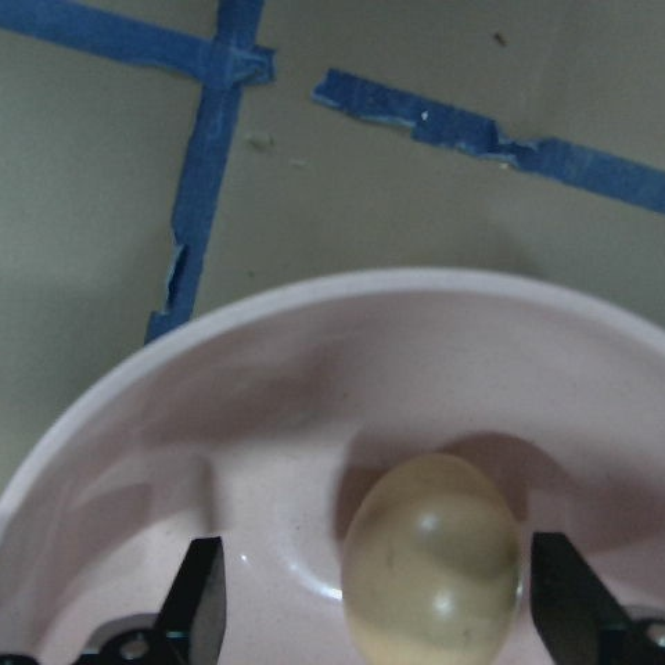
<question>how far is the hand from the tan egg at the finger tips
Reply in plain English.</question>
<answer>About 25 mm from the tan egg.</answer>
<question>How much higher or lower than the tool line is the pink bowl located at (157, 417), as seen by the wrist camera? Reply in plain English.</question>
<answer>I'd say 38 mm up.</answer>
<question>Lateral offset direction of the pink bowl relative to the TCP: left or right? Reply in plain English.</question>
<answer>Easy: left.</answer>
